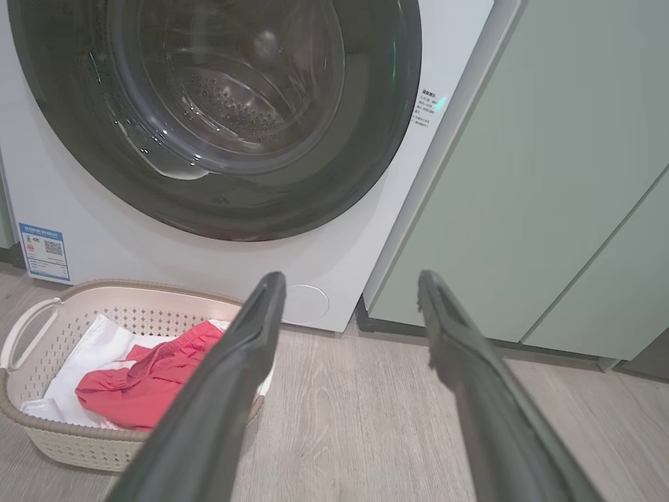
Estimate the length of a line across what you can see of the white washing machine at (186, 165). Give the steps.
Actual span ≈ 62.6 cm
Opposite edges: (2, 165), (419, 165)
Span in the image = 419 - 2 = 417 px
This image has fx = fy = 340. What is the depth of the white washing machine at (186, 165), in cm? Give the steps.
Distance from the camera = focal length × actual span / span in the image = 340 × 62.6 / 417 = 51.0 cm
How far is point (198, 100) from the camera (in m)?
0.493
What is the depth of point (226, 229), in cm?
53.0
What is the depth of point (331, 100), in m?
0.475
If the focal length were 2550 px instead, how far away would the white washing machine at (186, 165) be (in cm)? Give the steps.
Distance from the camera = focal length × actual span / span in the image = 2550 × 62.6 / 417 = 382.8 cm
